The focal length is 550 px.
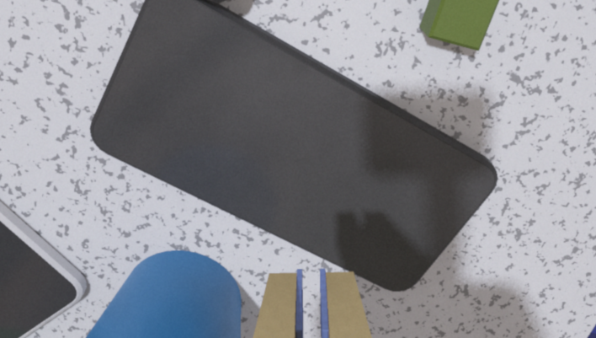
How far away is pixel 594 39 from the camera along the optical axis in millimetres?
209

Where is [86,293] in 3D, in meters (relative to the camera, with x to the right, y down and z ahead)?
(-0.103, 0.060, 0.270)

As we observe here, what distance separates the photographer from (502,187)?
0.784 ft

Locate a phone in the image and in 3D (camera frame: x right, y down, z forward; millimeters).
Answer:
[285, 142], at (-5, -11, 223)

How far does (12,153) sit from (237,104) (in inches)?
4.03

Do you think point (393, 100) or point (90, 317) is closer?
point (393, 100)

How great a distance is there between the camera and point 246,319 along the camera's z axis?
275 millimetres

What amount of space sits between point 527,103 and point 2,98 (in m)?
0.214

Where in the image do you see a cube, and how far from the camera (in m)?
(459, 13), 0.187 m

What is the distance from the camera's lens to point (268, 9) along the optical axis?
20.7cm

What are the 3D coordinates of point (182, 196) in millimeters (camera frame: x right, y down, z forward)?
(-51, 12, 245)

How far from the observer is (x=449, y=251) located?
0.255 meters

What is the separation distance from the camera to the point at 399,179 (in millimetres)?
229

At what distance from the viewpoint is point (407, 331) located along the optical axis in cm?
27.7

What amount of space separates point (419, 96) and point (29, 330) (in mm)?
215

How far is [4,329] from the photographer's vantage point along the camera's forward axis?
0.271 m

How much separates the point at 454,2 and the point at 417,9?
0.022m

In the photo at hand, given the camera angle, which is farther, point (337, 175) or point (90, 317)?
point (90, 317)
